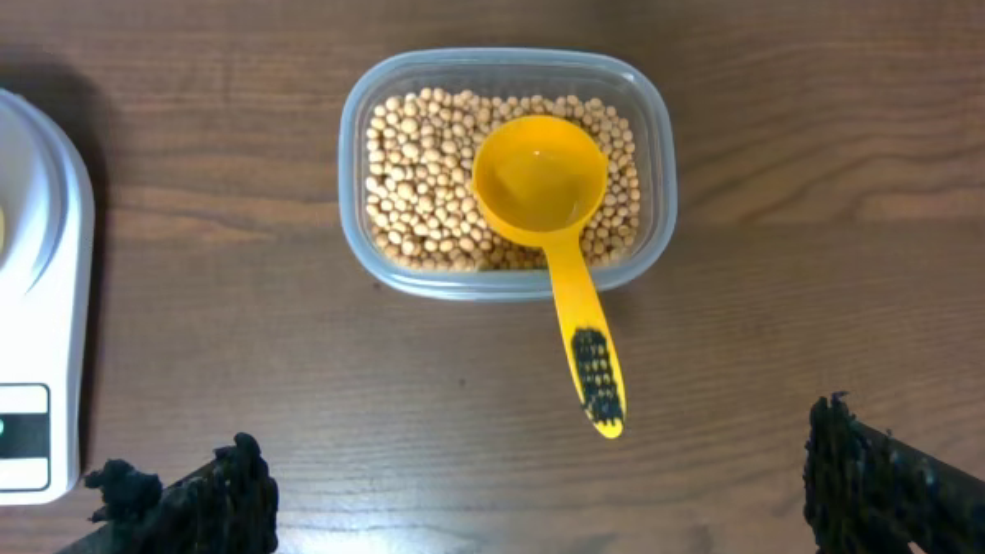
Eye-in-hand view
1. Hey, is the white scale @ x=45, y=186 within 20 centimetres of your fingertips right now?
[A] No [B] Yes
[A]
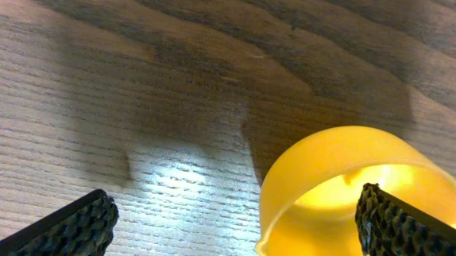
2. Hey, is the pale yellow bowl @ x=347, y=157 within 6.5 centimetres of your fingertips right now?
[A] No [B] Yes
[B]
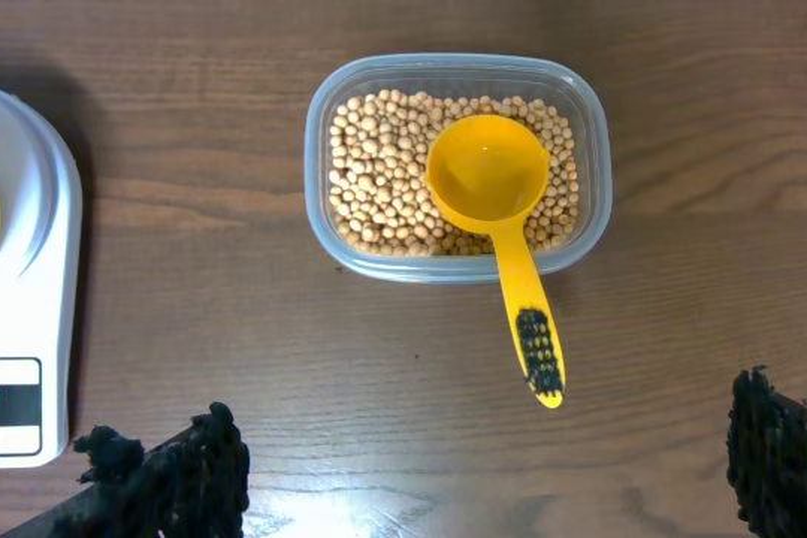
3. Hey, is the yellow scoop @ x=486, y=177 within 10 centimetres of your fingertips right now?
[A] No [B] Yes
[A]
